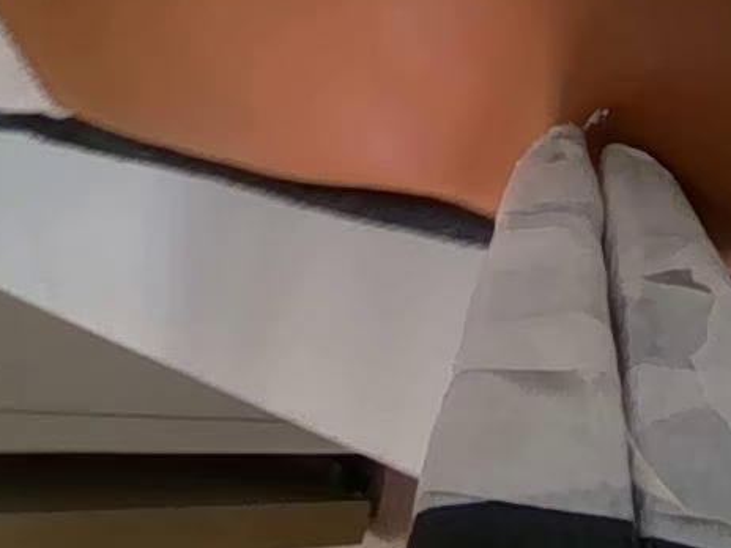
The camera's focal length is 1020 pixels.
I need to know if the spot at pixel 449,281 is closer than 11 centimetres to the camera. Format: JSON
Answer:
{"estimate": false}
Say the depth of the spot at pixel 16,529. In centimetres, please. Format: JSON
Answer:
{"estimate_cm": 77.6}
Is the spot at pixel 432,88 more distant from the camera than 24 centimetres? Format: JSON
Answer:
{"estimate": false}
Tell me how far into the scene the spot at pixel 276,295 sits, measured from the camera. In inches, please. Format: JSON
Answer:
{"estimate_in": 12.0}
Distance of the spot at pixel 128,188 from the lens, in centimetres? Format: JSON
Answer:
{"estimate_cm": 37.3}
